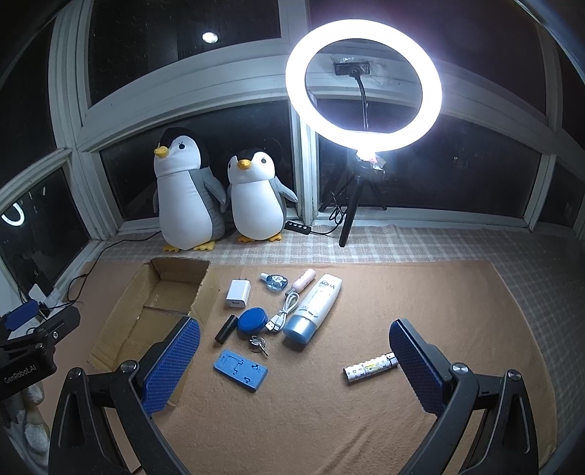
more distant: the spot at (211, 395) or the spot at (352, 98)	the spot at (352, 98)
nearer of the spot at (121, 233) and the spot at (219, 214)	the spot at (219, 214)
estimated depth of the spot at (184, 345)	89 millimeters
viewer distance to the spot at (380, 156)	504 millimeters
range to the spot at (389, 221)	574 millimeters
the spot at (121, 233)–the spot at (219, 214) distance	454 millimeters
